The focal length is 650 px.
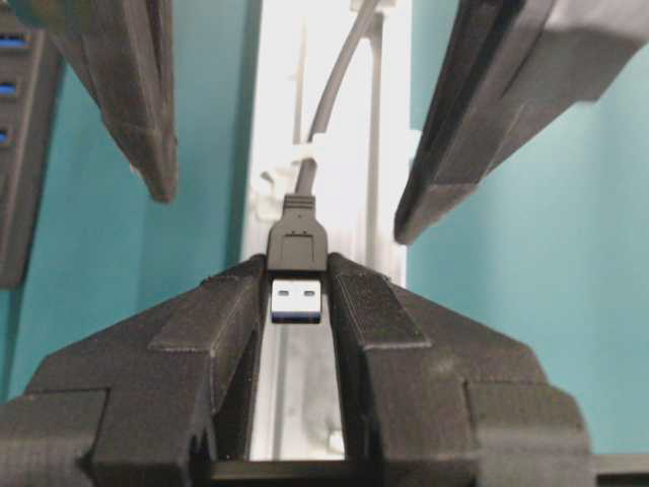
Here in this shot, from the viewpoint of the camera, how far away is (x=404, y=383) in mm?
79

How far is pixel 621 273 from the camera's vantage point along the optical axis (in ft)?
0.84

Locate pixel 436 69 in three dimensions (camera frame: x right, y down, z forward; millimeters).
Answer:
(54, -73, 279)

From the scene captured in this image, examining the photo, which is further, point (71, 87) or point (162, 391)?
point (71, 87)

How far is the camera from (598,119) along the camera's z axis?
0.896 feet

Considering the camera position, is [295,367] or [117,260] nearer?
[295,367]

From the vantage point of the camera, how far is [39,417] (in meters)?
0.07

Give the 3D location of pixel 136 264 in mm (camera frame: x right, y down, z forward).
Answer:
(-70, 10, 257)

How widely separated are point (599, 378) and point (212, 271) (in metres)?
0.15

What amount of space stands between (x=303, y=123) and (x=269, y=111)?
0.01 metres

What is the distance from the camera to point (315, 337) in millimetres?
232

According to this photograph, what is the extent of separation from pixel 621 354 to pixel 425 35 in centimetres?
15.5

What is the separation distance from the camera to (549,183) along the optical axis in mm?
266

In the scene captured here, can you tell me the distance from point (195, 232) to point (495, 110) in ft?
0.59

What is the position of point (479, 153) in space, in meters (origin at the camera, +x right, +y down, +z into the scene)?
(0.028, -0.014, 0.107)

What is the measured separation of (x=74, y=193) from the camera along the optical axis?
0.27 m

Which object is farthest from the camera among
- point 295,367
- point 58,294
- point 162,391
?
point 58,294

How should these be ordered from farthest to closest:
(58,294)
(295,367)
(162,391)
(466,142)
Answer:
(58,294) > (295,367) > (466,142) > (162,391)

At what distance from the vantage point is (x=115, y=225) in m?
0.26

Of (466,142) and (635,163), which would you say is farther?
(635,163)

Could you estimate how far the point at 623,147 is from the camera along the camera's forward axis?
27.0 cm

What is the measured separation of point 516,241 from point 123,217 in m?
0.16

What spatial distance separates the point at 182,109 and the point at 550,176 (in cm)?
15.7
